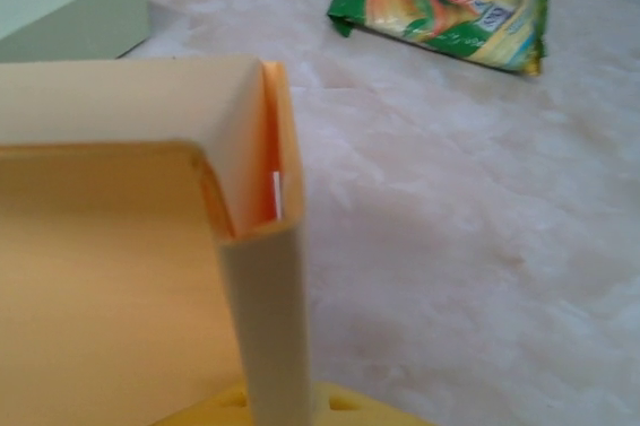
- Should a rope on the snack bag located at (478, 11) be pulled rightwards to centre it in the frame?
- no
- Is the claim 'the snack bag located at (478, 11) is not on the right side of the photo' correct?
- no
